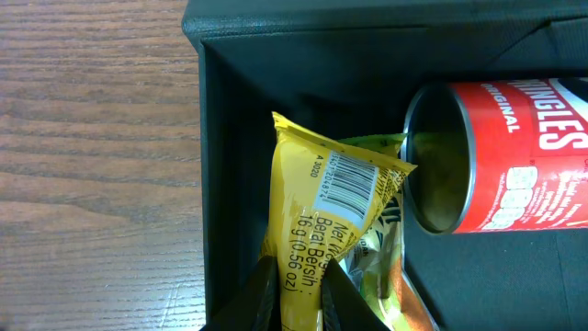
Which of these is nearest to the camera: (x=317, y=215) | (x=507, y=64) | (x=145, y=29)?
(x=317, y=215)

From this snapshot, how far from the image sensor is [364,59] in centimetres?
11.7

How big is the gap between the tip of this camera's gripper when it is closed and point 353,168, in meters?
0.038

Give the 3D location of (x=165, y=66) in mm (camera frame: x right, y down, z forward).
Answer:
(-78, -59, 178)

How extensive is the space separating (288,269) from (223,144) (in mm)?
53

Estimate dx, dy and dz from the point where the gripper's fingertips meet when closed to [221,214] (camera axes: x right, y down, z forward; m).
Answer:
(-0.026, -0.016, 0.013)

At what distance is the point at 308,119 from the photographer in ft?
0.559

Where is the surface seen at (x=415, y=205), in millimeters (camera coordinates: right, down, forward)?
(61, 20, 152)

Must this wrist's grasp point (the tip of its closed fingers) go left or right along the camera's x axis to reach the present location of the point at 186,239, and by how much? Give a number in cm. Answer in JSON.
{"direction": "left", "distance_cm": 6.0}

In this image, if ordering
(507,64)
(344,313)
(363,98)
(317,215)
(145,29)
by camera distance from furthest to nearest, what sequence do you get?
(145,29), (363,98), (507,64), (317,215), (344,313)

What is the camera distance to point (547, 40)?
0.111m

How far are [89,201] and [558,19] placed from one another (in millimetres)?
228

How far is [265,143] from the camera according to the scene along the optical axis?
16.9 centimetres

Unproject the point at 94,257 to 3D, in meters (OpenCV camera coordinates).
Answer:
(-0.113, 0.051, 0.165)

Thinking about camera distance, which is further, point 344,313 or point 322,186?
point 322,186

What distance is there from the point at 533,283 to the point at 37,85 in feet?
1.008

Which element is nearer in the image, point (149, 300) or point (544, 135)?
point (544, 135)

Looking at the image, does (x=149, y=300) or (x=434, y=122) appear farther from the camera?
(x=149, y=300)

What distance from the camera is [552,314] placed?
161 millimetres

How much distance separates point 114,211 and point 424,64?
0.578 feet

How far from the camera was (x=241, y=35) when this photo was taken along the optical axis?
3.89 inches

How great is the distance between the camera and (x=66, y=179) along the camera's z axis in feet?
0.556

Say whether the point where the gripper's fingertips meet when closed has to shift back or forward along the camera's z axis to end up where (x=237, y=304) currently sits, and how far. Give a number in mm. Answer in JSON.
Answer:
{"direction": "back", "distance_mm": 32}

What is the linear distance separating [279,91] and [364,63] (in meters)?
0.043

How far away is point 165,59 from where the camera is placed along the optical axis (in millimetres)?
178

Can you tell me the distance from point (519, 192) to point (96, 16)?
0.239 meters

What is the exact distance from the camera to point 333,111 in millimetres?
171
